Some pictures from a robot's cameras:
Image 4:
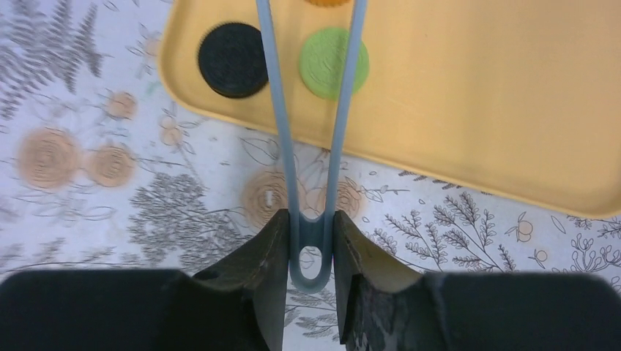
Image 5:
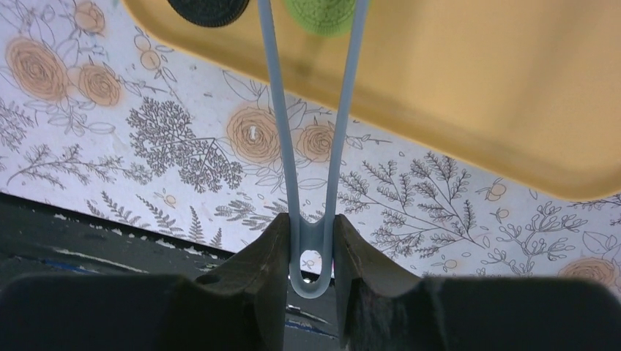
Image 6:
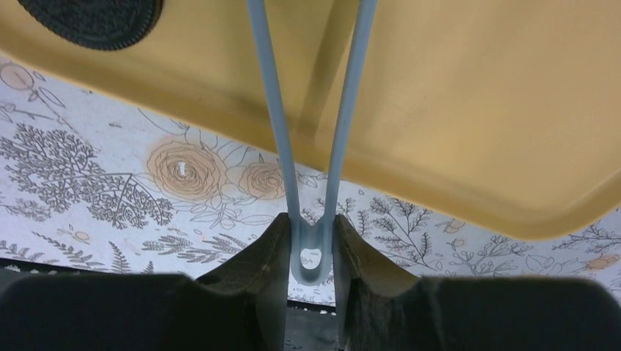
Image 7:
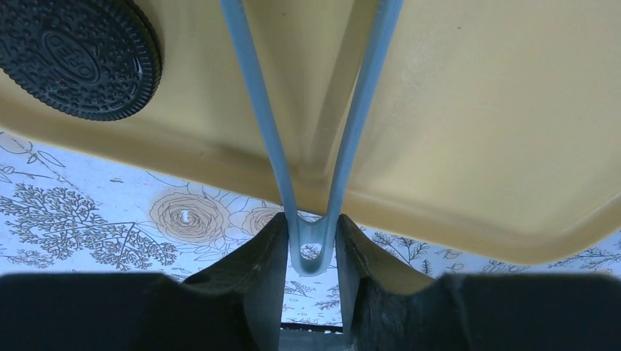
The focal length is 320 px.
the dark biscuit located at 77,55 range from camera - 3.7 inches
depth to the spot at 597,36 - 4.4 inches
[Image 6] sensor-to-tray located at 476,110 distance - 5.6 inches
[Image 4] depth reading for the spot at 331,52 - 7.8 inches
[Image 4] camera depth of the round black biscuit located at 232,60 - 7.5 inches
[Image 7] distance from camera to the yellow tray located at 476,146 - 5.6 inches
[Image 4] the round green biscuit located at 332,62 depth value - 7.7 inches
